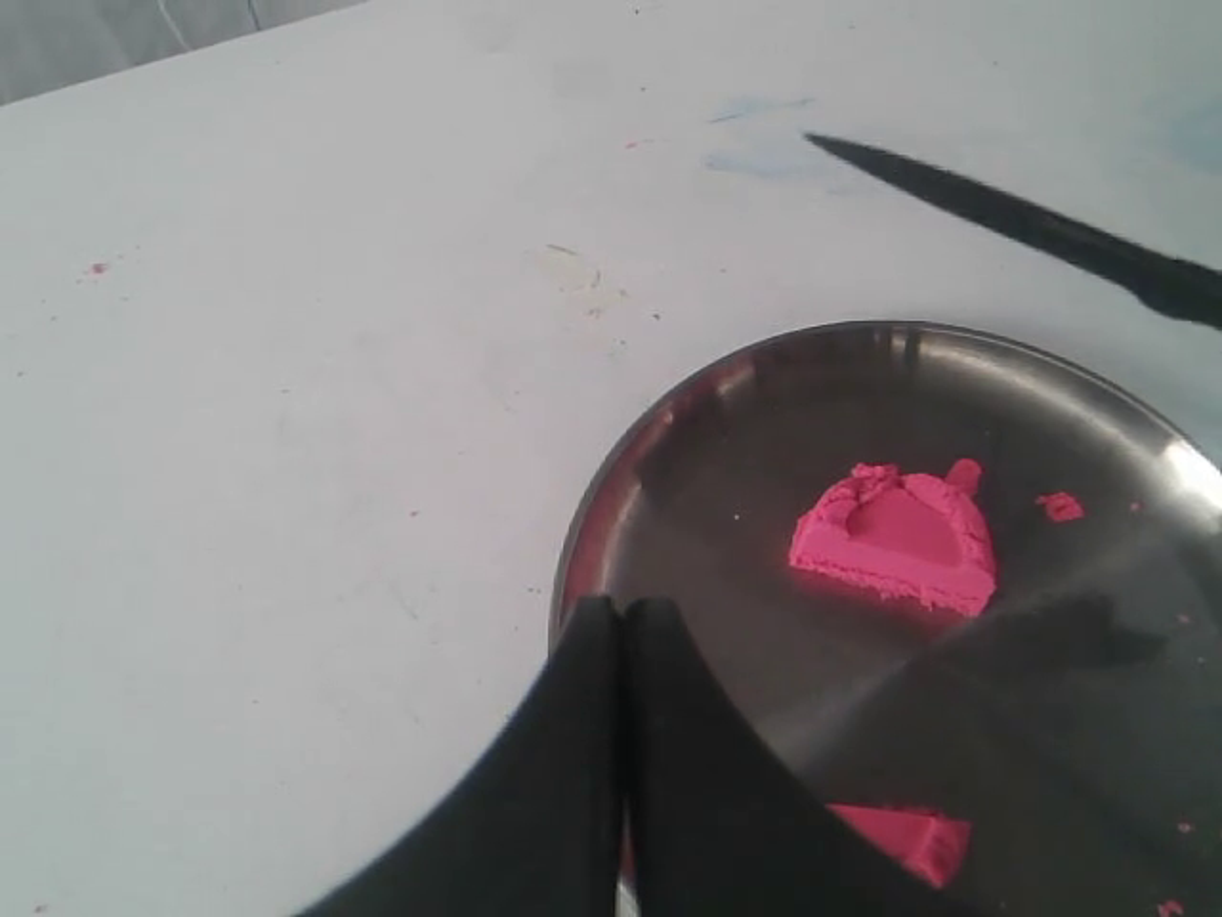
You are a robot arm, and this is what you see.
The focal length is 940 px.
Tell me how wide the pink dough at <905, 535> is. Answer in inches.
About 2.4 in.
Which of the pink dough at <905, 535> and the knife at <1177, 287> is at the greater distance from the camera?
It would be the knife.
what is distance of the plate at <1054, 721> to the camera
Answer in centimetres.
It's 31.5 cm away.
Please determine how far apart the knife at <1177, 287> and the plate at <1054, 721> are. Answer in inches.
Looks like 8.5 in.
